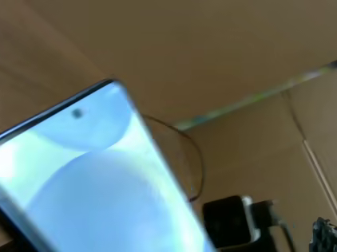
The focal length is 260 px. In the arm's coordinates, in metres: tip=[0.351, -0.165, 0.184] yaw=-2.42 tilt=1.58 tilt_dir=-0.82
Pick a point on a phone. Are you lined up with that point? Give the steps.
Phone: at (87, 190)
Going straight down, the gripper lands at: (148, 247)
Gap right in the image ~ -0.034 m
Gap up in the image ~ -0.005 m, after correcting for the viewing angle (in raw pixels, the point is above the landing spot)
Image right, in the arm's axes = (cos(yaw), sin(yaw)) = (cos(-2.42), sin(-2.42)) = (-0.751, -0.661)
Image up, in the arm's axes = (-sin(yaw), cos(yaw)) = (0.661, -0.751)
Move = gap right * image right + gap up * image up = -0.034 * (-0.751, -0.661) + (-0.005) * (0.661, -0.751) = (0.022, 0.026) m
Target = tip + move = (0.351, -0.165) + (0.022, 0.026) = (0.373, -0.139) m
Distance to move = sqrt(0.022**2 + 0.026**2) = 0.034 m
Lined up (within 0.02 m)? 0.034 >= 0.02, so no
